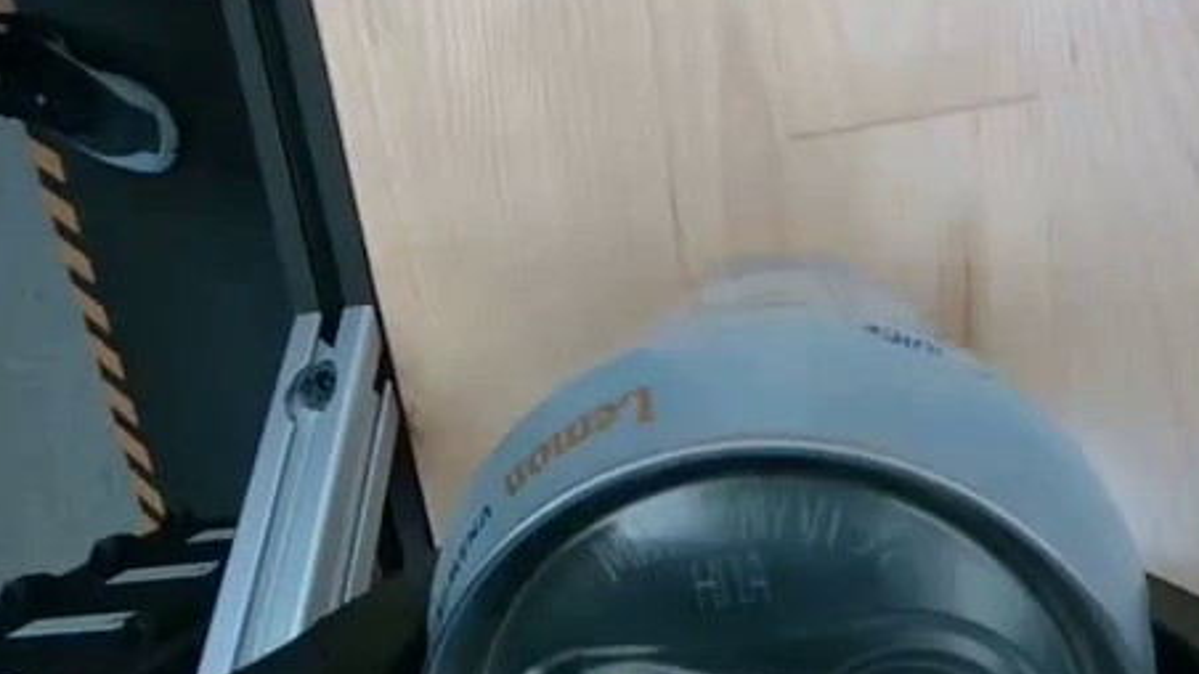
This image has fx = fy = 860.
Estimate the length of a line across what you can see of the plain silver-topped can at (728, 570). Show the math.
True size ≈ 6.1 cm
Edges: (436, 570), (1141, 570)
Size in pixels = 1141 - 436 = 705 px
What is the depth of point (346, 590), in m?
0.17
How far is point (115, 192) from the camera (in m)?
1.08
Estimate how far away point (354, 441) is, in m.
0.18
